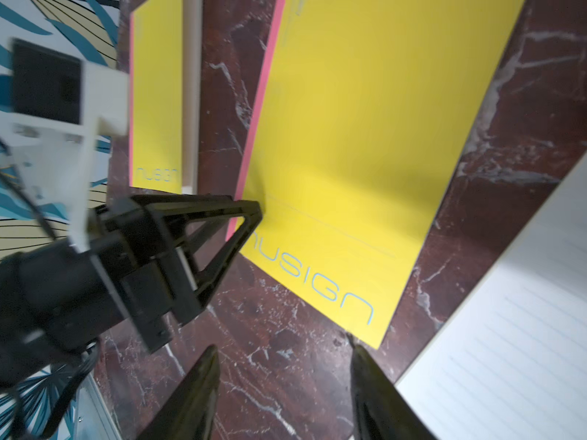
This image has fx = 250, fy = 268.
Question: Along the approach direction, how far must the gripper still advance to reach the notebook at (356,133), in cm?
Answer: About 10.0 centimeters, forward only.

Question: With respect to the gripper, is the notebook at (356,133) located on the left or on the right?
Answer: Right, I think.

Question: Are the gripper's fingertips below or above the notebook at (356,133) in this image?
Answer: In the image, the gripper's fingertips are below the notebook at (356,133).

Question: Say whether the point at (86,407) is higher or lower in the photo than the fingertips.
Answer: In the photo, the point at (86,407) appears lower than the fingertips.

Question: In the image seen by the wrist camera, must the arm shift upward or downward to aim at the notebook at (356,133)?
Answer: Up in the wrist-cam view.

